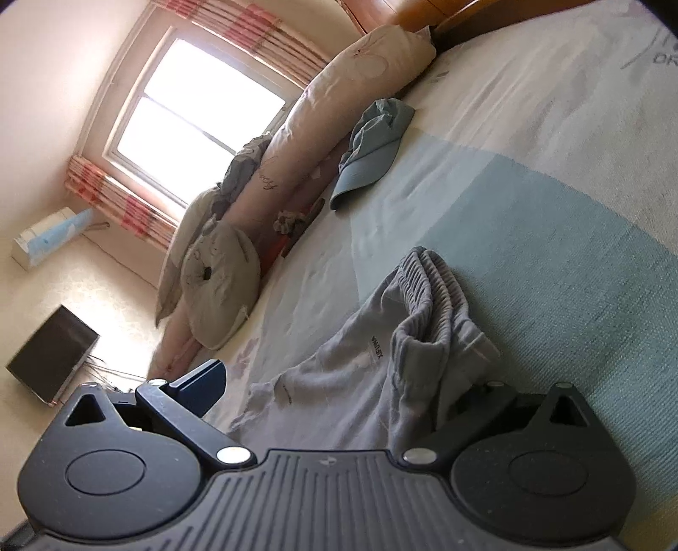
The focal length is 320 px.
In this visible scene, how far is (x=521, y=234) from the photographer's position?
0.476 ft

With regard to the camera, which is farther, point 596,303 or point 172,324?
point 172,324

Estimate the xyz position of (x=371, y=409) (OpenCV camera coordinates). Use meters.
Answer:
(0.025, 0.069, 0.174)

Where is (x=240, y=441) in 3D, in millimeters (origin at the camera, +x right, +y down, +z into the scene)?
(-95, 160, 301)

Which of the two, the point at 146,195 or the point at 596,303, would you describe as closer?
the point at 596,303

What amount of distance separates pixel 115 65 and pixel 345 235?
3.07 m

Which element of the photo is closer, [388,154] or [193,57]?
[388,154]

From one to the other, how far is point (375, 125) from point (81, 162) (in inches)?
125.27

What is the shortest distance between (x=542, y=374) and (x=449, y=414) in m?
0.04

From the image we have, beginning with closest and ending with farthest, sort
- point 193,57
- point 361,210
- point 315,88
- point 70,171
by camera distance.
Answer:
point 361,210 < point 315,88 < point 193,57 < point 70,171

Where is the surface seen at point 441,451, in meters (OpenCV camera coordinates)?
(0.024, 0.034, 0.059)

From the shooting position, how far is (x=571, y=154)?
5.11 inches

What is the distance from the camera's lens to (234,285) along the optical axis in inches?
28.43

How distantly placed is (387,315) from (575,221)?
0.12 meters

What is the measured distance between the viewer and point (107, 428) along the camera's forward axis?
5.4 centimetres

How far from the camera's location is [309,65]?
187.1 centimetres

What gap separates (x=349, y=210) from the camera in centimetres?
48.6

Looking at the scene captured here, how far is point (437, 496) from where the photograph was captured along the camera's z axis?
0.05 meters

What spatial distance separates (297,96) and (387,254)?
2.39 m

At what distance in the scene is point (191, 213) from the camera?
38.50 inches

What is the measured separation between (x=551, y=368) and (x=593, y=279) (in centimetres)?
4.0

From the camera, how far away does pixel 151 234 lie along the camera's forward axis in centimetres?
256.6

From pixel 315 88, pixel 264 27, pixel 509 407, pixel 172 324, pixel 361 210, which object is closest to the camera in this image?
pixel 509 407
